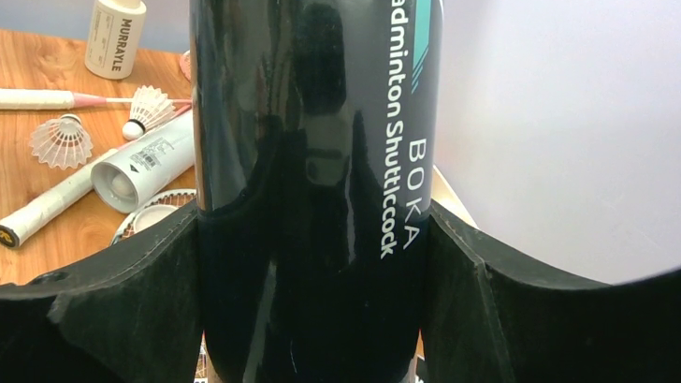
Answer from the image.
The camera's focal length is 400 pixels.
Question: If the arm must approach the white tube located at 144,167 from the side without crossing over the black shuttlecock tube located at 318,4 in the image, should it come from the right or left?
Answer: Left.

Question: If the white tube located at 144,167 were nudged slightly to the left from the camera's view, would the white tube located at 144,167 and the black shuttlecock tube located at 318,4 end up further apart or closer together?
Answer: Further apart.

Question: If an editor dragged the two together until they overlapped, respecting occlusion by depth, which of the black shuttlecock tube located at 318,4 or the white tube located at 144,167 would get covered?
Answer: The white tube.

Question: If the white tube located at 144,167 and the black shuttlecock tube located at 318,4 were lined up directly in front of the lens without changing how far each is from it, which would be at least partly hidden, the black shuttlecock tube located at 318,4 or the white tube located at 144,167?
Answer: The white tube.

